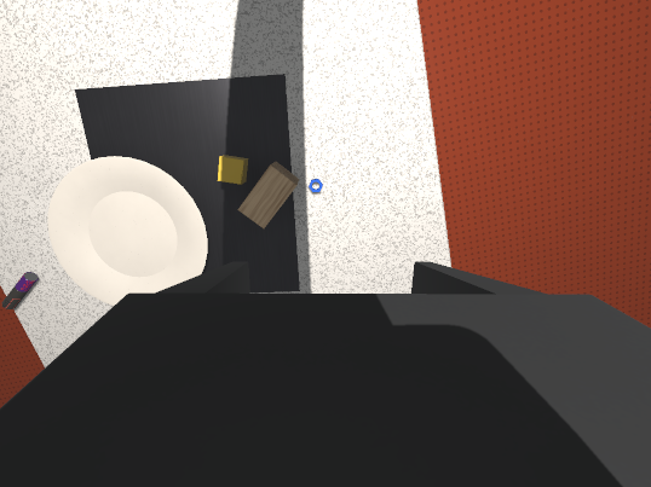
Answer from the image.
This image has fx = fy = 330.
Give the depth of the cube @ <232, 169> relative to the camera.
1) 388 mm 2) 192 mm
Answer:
1
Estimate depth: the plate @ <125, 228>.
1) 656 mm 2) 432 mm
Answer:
2
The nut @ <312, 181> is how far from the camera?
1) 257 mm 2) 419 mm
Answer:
2
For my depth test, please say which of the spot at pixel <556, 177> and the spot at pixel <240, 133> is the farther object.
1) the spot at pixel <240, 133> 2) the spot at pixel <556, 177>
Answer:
2
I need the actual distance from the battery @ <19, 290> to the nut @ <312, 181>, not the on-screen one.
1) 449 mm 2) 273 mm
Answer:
1
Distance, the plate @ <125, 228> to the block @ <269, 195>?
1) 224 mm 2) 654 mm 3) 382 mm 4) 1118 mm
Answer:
1
